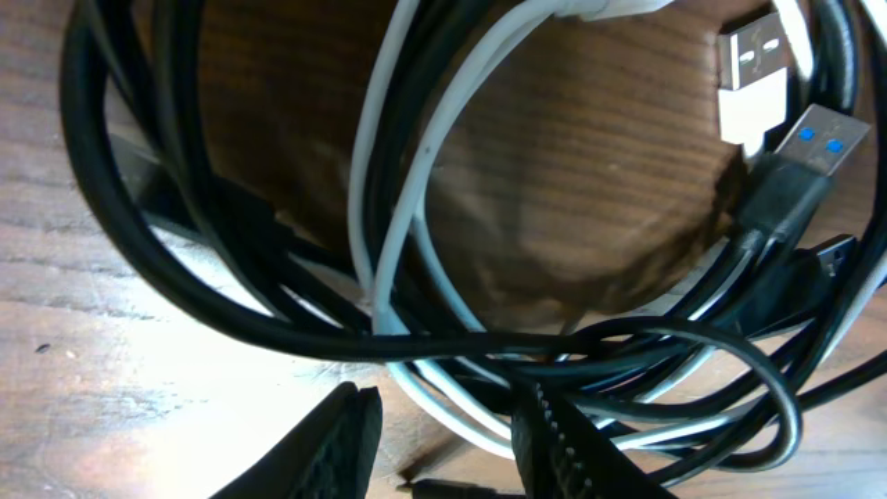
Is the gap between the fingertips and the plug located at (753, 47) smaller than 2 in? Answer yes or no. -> no
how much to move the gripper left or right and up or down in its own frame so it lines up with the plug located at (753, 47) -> right by 2.7 in / up by 2.7 in
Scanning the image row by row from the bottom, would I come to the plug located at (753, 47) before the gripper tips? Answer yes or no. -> no
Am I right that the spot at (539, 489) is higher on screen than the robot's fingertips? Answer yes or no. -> no
